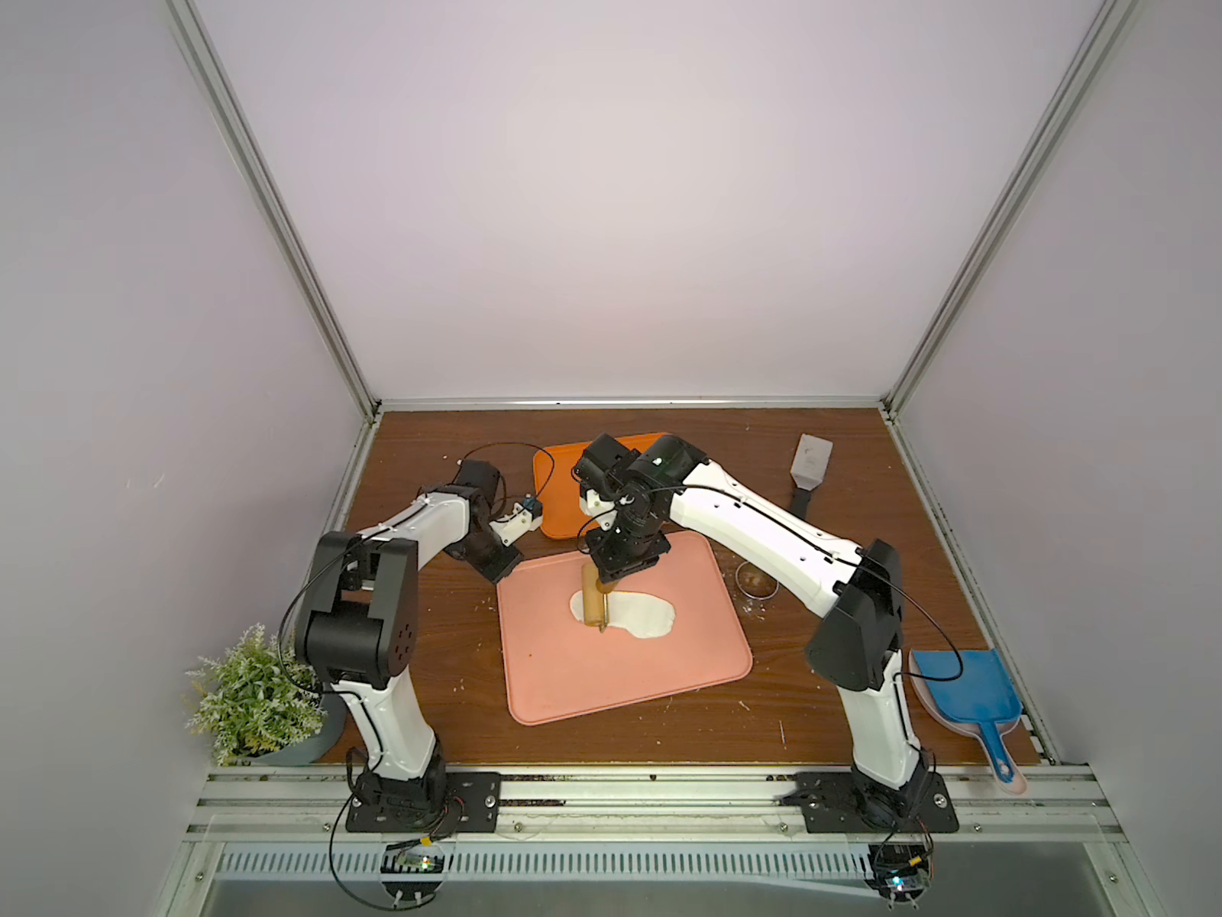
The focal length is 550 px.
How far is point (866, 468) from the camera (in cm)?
112.4
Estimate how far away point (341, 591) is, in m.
0.51
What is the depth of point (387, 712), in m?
0.56
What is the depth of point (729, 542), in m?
0.56
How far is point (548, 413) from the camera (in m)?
1.25
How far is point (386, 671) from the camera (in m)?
0.50
